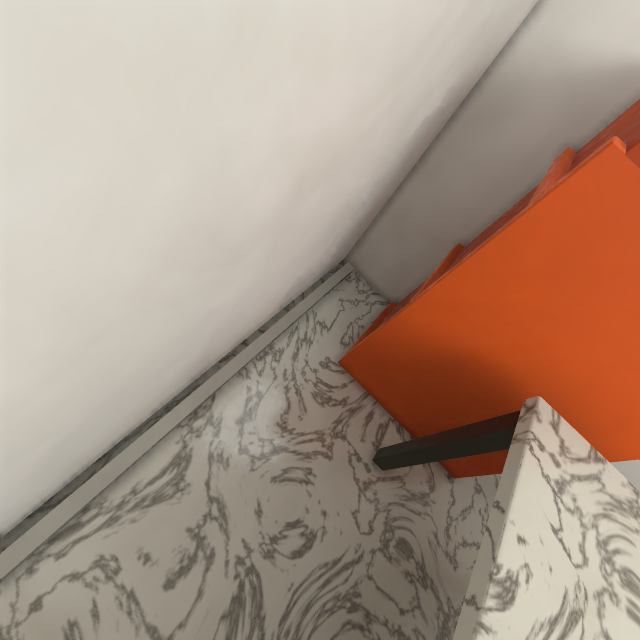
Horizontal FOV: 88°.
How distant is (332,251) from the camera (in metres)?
1.463

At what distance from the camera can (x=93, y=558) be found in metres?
0.945

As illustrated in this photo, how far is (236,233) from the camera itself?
0.590 metres

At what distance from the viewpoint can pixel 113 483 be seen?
1040mm

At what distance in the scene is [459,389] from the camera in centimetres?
121.3

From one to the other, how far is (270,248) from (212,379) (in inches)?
26.63

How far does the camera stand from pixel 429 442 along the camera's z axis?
114.7cm

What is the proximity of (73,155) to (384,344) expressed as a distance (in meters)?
1.170

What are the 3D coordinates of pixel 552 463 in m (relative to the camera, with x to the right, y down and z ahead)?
(0.533, 0.329, 0.757)

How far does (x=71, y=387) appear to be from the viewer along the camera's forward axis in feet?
1.809

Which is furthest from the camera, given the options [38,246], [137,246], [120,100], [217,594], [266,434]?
[266,434]

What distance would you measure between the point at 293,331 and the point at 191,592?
0.991 m

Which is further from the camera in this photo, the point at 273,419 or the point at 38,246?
the point at 273,419

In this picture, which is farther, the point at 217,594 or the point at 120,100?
the point at 217,594

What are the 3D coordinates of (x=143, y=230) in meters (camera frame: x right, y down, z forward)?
(-0.210, -0.106, 0.392)

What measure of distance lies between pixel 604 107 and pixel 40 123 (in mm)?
1386

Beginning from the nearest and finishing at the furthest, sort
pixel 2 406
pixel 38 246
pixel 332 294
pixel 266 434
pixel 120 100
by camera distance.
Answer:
pixel 120 100 < pixel 38 246 < pixel 2 406 < pixel 266 434 < pixel 332 294

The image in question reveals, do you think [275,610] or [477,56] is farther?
[275,610]

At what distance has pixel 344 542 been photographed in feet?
4.034

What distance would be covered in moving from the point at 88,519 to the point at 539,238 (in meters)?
1.457

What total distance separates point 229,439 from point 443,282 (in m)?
0.937

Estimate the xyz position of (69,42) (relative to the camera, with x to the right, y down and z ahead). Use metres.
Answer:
(-0.156, -0.173, 0.206)

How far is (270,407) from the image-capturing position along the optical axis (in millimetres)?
1353
